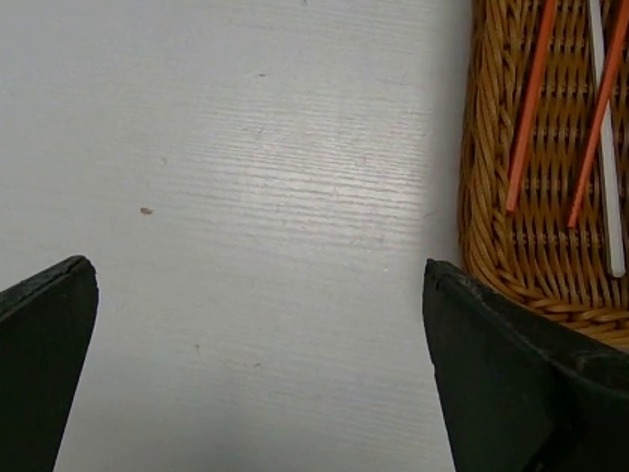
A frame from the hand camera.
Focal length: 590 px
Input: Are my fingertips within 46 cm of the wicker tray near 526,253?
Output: Yes.
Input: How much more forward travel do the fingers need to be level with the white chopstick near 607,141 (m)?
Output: About 0.142 m.
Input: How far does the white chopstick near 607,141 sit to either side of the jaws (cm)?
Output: Right: 17.9 cm.
